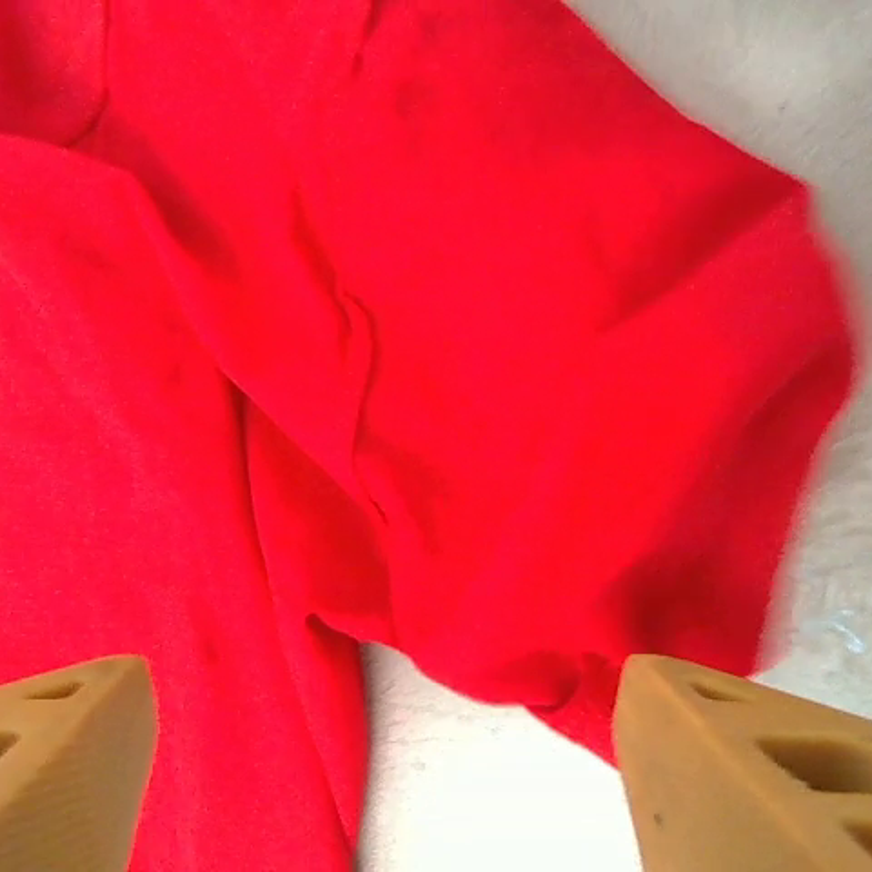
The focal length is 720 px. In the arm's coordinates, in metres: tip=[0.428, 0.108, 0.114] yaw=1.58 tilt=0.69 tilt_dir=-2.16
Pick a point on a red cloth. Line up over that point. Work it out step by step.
Red cloth: pixel (253, 340)
Where the gripper would land: (604, 545)
Offset right in the picture: about -0.110 m
Offset up in the picture: about 0.049 m
Picture right, in the arm's axes = (cos(yaw), sin(yaw)) = (cos(1.58), sin(1.58)) = (-0.009, 1.000)
Picture up, in the arm's axes = (-sin(yaw), cos(yaw)) = (-1.000, -0.009)
Move = offset right * picture right + offset up * picture up = -0.110 * (-0.009, 1.000) + 0.049 * (-1.000, -0.009) = (-0.048, -0.110) m
Target = tip + move = (0.428, 0.108) + (-0.048, -0.110) = (0.380, -0.002) m
Length of the move = sqrt((-0.048)^2 + (-0.110)^2) = 0.120 m
Lined up already (within 0.02 m)? 0.120 >= 0.02, so no
